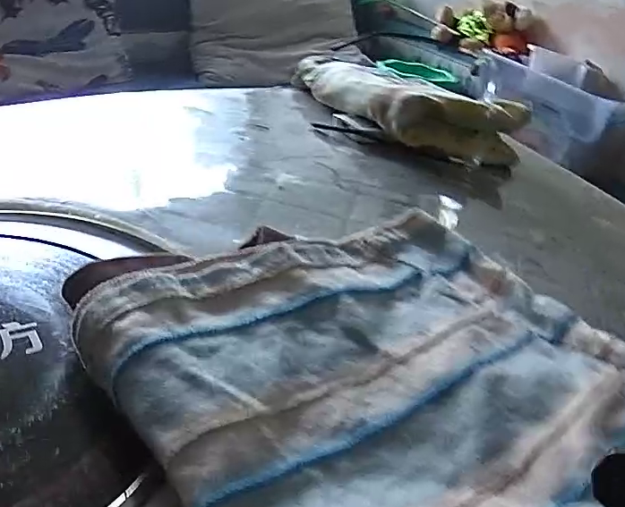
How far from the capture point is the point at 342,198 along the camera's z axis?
464mm

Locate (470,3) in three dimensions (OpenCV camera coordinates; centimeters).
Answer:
(59.9, -96.0, 233.4)

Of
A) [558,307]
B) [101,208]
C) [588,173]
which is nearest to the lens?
[558,307]

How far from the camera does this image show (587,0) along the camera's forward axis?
193.5 cm

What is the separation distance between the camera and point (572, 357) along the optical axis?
0.280 metres

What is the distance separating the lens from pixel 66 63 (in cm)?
179.7

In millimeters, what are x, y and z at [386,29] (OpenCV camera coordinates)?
(294, -868, 2452)

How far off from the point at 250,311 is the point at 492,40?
213.9 centimetres

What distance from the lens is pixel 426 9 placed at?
251.1cm

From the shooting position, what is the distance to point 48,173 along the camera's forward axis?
42.2cm

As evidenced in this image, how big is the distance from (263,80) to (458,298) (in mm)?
1847

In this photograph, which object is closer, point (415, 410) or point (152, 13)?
point (415, 410)

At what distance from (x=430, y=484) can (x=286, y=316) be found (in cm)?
9.2

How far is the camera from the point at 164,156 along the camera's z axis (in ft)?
1.563

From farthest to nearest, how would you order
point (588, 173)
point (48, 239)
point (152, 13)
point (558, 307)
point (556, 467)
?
point (152, 13) → point (588, 173) → point (48, 239) → point (558, 307) → point (556, 467)

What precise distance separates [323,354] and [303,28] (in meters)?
2.115

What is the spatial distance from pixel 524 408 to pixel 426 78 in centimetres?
197.7

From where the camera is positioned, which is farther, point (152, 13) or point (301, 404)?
point (152, 13)

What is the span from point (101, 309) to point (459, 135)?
429mm

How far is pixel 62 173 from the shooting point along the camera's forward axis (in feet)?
1.398

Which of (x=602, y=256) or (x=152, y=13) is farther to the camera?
(x=152, y=13)

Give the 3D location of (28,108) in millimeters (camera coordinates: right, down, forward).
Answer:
(-244, -139, 546)

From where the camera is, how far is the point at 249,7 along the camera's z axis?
6.949 ft
